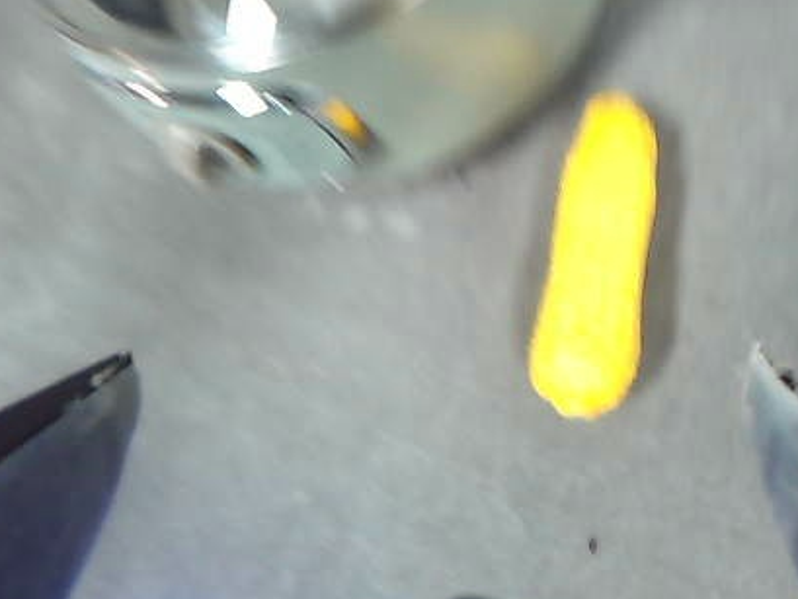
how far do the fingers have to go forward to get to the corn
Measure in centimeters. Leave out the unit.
22.0
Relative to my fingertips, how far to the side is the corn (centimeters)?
5.6 right
